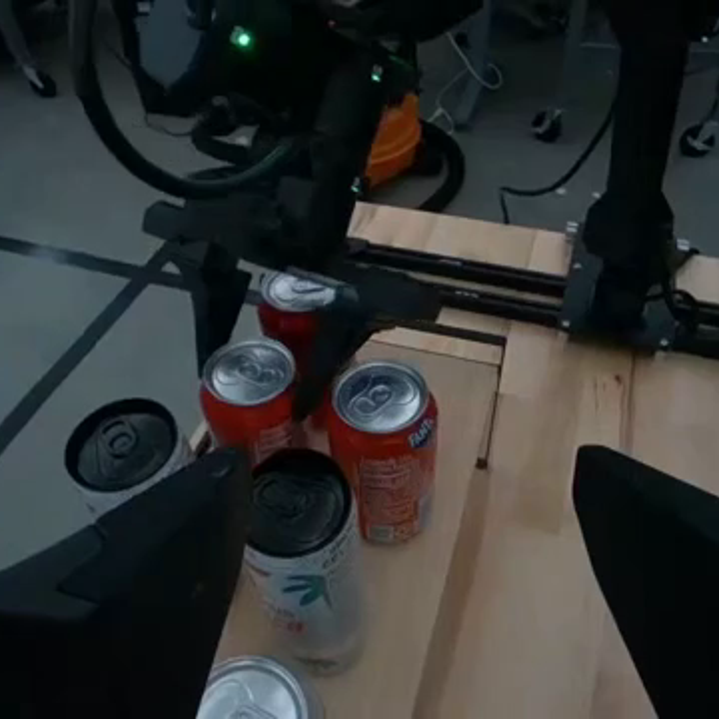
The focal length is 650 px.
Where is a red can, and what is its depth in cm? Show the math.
Location: (246, 380)
Opposite edges: (203, 407), (292, 397)
Apparent size = sqrt((292 - 203)^2 + (407 - 397)^2) = 90 px
True size: about 5.0 cm
Depth = focal length * true size / apparent size = 650 * 5.0 / 90 = 36.1 cm
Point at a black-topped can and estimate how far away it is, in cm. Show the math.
Location: (126, 450)
Opposite edges: (73, 477), (173, 419)
Apparent size = sqrt((173 - 73)^2 + (477 - 419)^2) = 116 px
True size: about 5.2 cm
Depth = focal length * true size / apparent size = 650 * 5.2 / 116 = 29.1 cm
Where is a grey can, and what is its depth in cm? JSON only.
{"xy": [256, 690], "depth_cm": 26.1}
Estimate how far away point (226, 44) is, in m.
0.29
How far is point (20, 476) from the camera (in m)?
1.65
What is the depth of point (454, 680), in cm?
50.8
